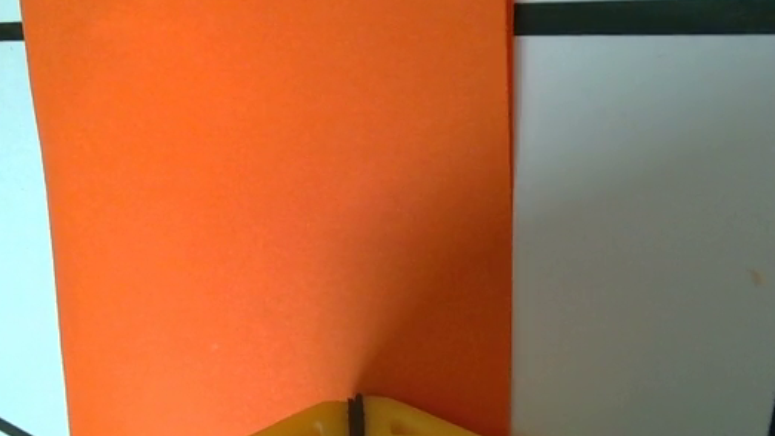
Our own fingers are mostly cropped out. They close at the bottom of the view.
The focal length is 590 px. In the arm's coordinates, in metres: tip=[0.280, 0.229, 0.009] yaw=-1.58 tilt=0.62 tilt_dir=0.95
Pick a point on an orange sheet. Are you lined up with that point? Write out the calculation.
Orange sheet: pixel (267, 37)
Where the gripper would land if lowered vertically: (364, 428)
Error right in the picture ≈ -0.014 m
Error up in the picture ≈ 0.062 m
Picture right, in the arm's axes = (cos(yaw), sin(yaw)) = (cos(-1.58), sin(-1.58)) = (-0.009, -1.000)
Picture up, in the arm's axes = (-sin(yaw), cos(yaw)) = (1.000, -0.009)
Move = error right · picture right + error up · picture up = -0.014 · (-0.009, -1.000) + 0.062 · (1.000, -0.009) = (0.062, 0.013) m
Goal = tip + move = (0.280, 0.229) + (0.062, 0.013) = (0.342, 0.242) m
Distance to move = √(0.062² + 0.013²) = 0.063 m
Lined up (within 0.02 m)? 0.063 ≥ 0.02, so no
